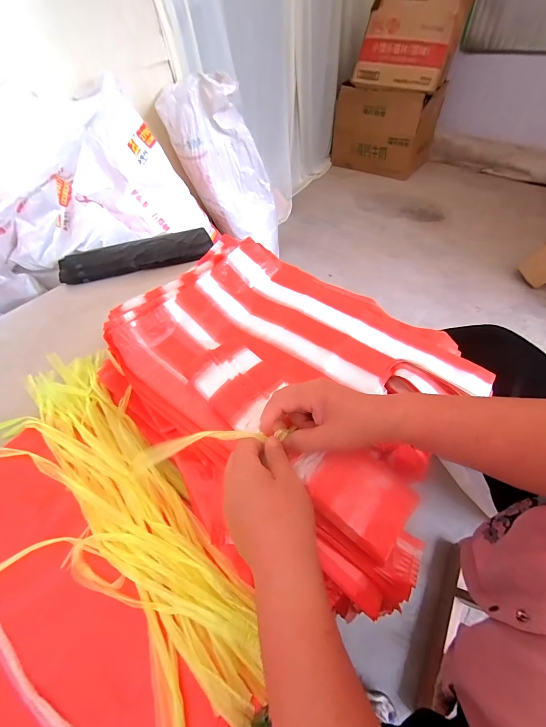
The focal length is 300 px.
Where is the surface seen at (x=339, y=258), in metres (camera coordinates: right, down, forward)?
(0.318, -0.502, 1.439)

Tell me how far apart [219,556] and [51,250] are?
2.640 ft

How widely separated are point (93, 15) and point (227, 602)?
138.0cm

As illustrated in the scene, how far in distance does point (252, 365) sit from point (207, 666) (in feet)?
1.012

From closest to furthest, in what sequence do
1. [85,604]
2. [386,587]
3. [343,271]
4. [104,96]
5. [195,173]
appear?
[386,587] < [85,604] < [104,96] < [195,173] < [343,271]

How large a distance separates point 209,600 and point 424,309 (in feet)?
4.065

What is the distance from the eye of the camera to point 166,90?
1.027 m

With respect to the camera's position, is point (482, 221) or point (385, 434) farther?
point (482, 221)

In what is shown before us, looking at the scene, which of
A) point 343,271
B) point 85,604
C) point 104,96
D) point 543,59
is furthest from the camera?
point 543,59

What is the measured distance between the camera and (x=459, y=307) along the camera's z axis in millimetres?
1198

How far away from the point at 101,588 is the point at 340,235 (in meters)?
1.666

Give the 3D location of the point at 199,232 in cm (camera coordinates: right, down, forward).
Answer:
(-18.7, -33.1, 76.0)

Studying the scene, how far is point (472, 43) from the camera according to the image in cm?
166.0

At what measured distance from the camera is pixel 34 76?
0.775 m

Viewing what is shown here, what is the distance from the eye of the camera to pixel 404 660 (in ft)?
1.947

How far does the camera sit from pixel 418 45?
4.840 ft

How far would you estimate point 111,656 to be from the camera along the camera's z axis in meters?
0.302

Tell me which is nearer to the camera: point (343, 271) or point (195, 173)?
point (195, 173)

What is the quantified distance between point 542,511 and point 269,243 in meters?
1.267

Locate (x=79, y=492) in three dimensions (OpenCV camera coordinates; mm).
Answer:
(-236, 158, 367)

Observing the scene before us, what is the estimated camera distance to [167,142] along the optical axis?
1159 mm

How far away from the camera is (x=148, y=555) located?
1.056 ft

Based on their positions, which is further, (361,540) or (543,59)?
(543,59)
